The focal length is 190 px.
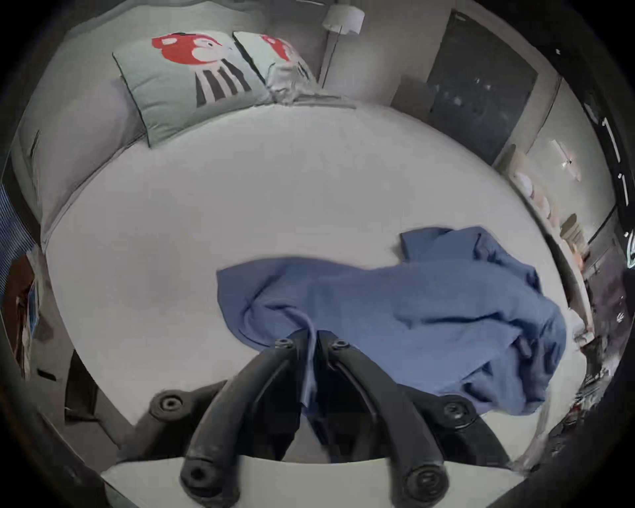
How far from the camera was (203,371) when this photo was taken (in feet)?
0.328

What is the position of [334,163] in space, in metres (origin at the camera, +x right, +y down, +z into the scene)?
(0.027, -0.144, 0.276)

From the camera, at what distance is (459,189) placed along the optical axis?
0.354 m

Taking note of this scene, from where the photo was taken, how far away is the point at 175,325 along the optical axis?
0.112 m

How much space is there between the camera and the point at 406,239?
204 millimetres

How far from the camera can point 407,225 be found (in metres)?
0.224

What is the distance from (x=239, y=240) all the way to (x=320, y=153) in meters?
0.213

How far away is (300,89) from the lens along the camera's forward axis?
555mm

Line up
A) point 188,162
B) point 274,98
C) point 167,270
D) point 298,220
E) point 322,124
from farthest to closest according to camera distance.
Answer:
point 274,98 > point 322,124 > point 188,162 > point 298,220 > point 167,270

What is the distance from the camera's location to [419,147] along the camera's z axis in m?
0.465

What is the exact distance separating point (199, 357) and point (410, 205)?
0.306 metres

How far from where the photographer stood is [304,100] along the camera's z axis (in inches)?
19.70

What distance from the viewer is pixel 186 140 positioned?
0.267m

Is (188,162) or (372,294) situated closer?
(372,294)

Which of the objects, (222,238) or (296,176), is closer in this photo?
(222,238)

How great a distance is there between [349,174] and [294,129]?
188 mm

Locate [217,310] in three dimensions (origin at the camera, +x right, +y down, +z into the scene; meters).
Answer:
(-0.076, 0.043, 0.126)

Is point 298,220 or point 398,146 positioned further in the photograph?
point 398,146

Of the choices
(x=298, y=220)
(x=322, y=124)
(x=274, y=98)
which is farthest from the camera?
(x=274, y=98)

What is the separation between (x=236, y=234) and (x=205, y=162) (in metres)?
0.160

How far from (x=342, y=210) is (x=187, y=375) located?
219mm

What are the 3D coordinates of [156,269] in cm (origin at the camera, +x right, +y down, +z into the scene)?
(-14.9, 1.4, 13.2)

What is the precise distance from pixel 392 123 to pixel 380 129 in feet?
0.654
